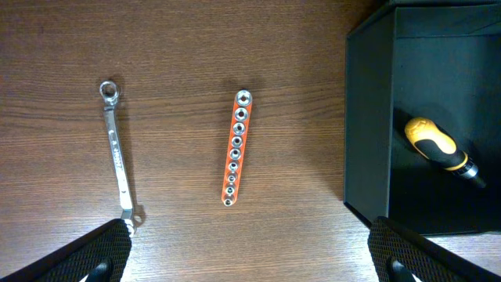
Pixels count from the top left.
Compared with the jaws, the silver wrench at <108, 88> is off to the left.
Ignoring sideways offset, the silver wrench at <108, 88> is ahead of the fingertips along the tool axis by 19.1 cm.
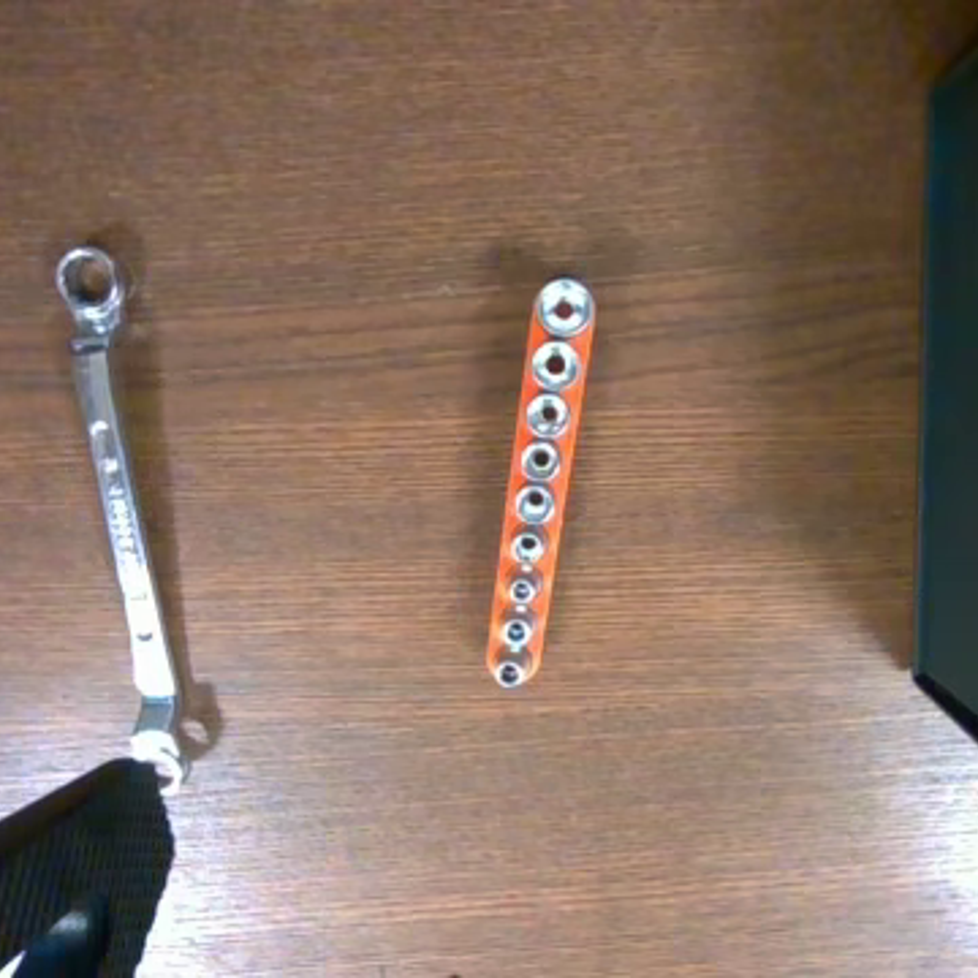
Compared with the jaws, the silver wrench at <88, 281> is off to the left.
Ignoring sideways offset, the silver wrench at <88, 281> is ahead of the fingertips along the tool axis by 19.1 cm.
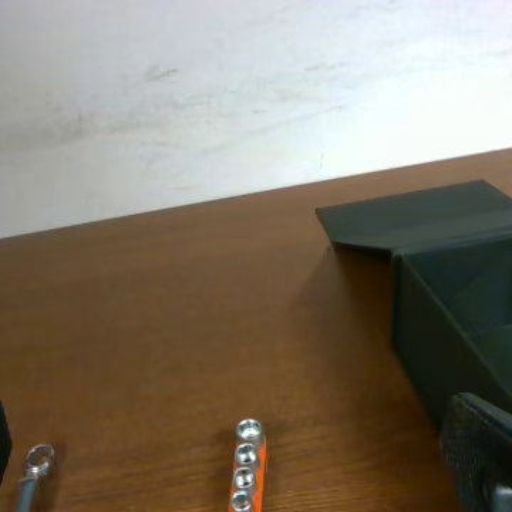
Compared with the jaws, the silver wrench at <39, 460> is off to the left.
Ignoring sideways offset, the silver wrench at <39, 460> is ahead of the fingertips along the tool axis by 14.1 cm.
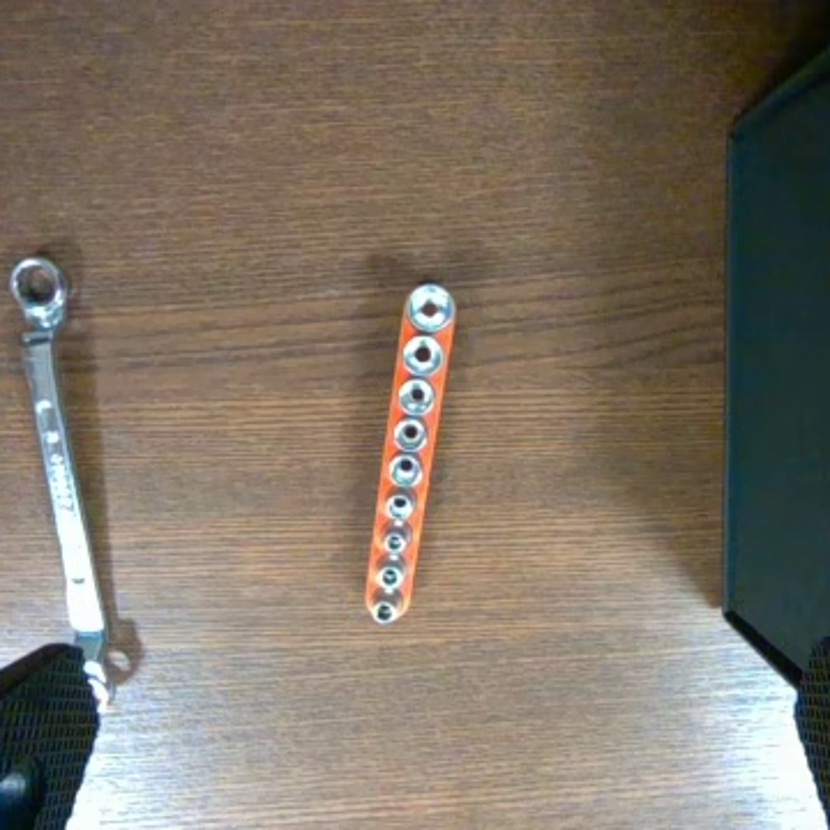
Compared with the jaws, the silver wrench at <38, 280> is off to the left.
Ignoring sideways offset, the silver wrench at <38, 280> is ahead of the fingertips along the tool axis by 19.1 cm.
